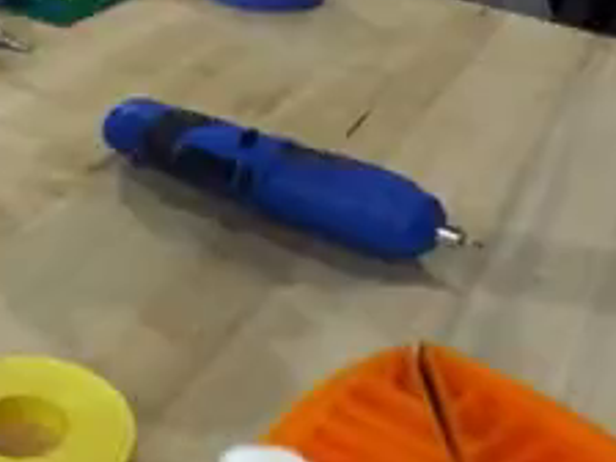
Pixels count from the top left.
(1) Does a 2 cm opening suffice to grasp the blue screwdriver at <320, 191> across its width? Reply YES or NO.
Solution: NO.
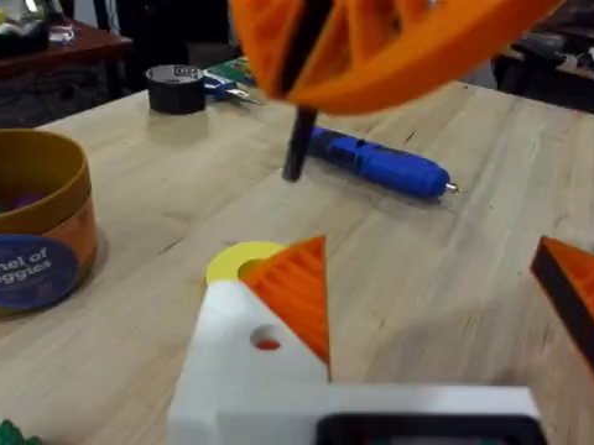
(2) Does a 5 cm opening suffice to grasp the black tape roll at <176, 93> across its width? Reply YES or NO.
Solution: NO.
